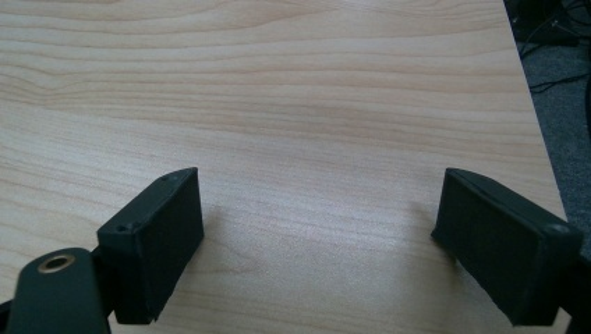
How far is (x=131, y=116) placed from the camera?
0.13 meters

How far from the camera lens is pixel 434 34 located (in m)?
0.15

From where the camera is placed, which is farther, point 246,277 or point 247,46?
point 247,46

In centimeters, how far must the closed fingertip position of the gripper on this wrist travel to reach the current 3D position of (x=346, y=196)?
1.1

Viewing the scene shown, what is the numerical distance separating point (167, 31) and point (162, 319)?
0.434 feet

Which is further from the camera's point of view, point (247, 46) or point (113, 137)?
point (247, 46)

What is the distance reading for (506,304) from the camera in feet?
0.22

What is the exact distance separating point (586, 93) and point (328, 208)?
4.889ft

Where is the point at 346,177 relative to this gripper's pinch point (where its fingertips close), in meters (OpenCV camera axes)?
(0.010, -0.003, 0.001)

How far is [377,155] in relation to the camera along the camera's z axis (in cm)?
11.8

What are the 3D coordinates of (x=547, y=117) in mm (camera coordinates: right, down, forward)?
(888, -173, 1059)

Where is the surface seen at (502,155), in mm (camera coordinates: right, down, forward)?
(82, -5, 118)

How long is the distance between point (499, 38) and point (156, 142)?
170 millimetres

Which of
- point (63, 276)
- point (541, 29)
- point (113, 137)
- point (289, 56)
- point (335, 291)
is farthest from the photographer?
point (541, 29)

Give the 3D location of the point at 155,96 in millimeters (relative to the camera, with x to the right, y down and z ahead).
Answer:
(-61, -31, 132)

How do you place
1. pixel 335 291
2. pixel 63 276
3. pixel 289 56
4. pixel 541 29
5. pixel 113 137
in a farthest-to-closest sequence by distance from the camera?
pixel 541 29 → pixel 289 56 → pixel 113 137 → pixel 335 291 → pixel 63 276

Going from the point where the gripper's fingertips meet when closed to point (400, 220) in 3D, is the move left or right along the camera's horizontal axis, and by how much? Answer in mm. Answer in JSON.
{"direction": "right", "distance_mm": 28}

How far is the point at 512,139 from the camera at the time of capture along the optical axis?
12.2cm

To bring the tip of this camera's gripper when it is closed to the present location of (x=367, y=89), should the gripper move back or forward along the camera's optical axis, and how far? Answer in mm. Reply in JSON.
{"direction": "forward", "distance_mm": 22}

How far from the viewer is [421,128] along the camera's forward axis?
12.4cm

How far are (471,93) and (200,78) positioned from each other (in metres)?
0.12

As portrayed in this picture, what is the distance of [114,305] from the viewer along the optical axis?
6.3 cm

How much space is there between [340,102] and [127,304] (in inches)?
4.09

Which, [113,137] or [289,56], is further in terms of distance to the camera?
[289,56]

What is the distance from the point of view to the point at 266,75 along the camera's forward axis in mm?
138

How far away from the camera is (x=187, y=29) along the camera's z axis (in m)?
0.15

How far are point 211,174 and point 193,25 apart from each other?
0.287 ft
